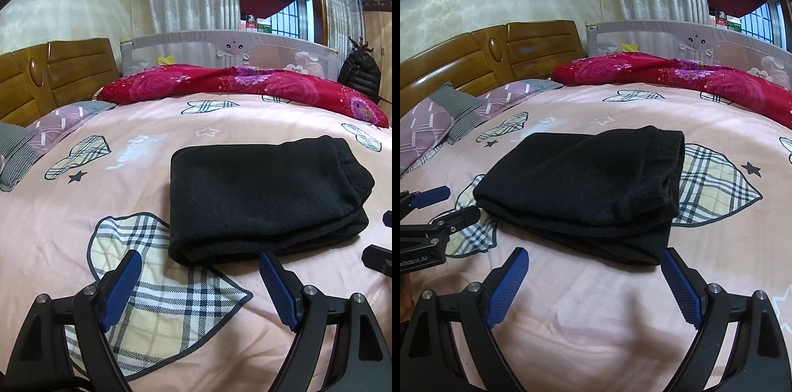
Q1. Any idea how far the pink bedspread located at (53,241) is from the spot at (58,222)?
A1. 42 millimeters

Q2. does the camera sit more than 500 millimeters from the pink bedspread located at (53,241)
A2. No

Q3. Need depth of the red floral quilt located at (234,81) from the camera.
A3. 725 millimeters

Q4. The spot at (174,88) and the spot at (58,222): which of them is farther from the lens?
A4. The spot at (174,88)

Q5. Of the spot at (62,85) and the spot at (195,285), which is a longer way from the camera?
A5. The spot at (62,85)

